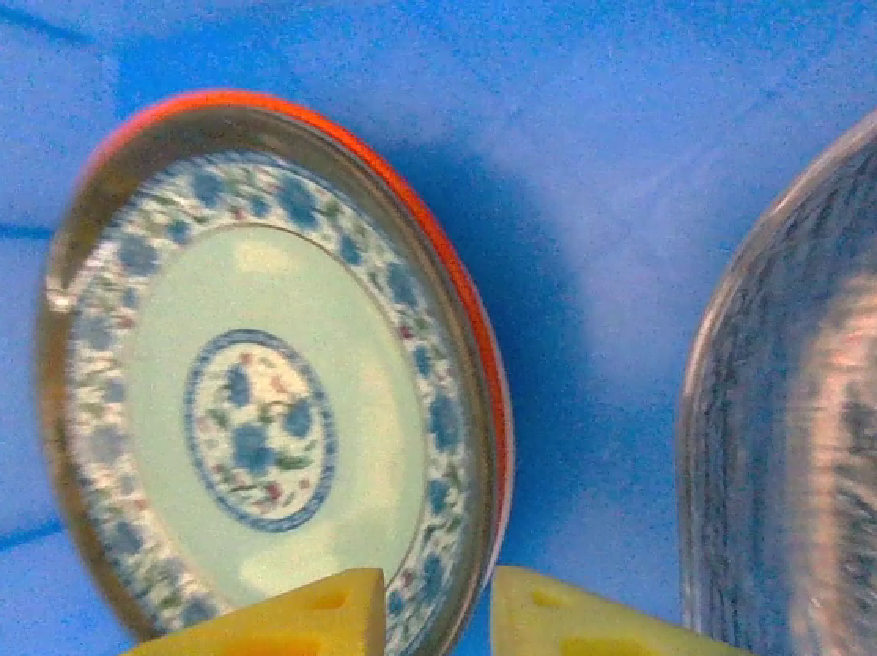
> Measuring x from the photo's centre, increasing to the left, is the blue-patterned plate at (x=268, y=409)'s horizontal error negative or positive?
Positive
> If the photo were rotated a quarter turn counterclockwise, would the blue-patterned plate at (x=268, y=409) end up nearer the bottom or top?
Bottom
